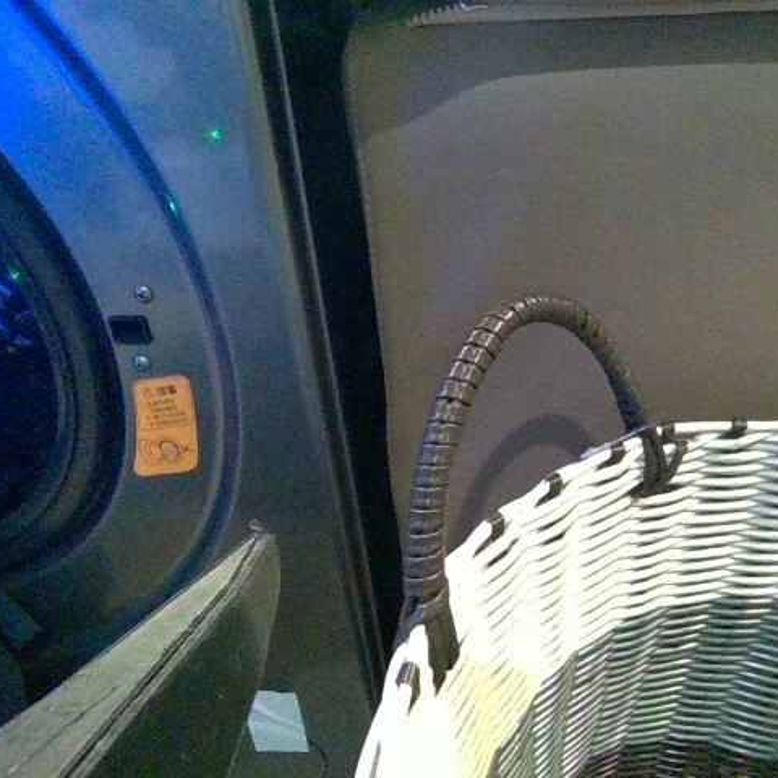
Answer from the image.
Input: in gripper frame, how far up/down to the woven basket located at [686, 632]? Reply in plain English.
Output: The gripper should go 22.9 cm down.
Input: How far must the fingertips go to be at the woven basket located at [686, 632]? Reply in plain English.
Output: It's 30.8 cm.
